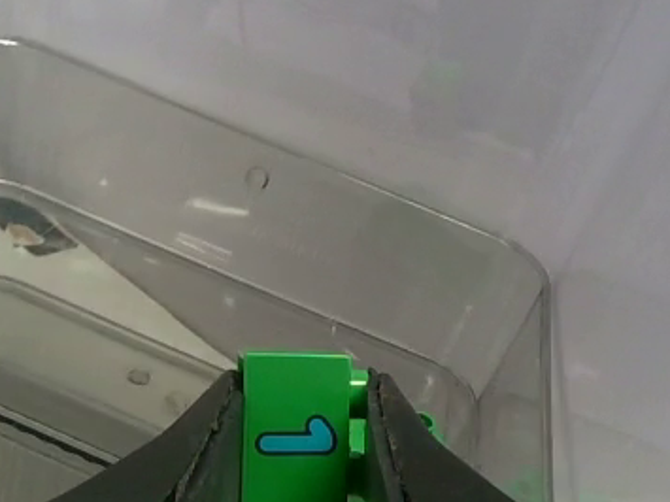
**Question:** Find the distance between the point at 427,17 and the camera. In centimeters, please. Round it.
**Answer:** That's 27 cm.

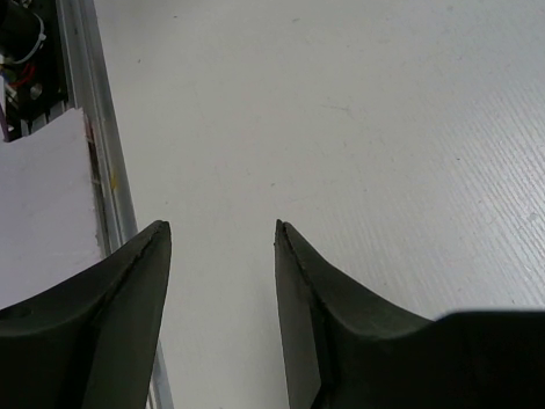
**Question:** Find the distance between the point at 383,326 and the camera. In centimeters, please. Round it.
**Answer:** That's 7 cm.

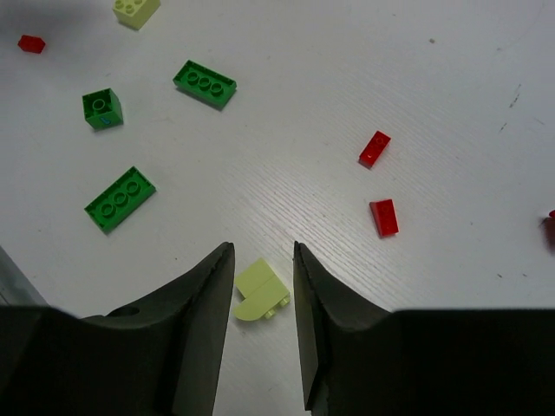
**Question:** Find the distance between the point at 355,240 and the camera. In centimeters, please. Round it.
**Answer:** That's 32 cm.

